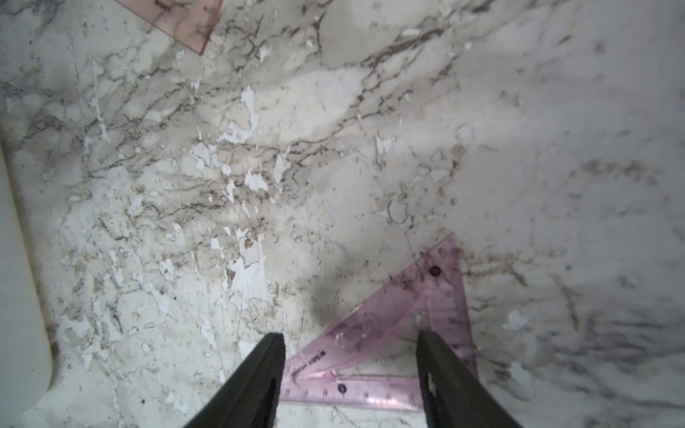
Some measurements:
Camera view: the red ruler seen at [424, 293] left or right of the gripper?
Right.

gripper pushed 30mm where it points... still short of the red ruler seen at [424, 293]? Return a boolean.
False

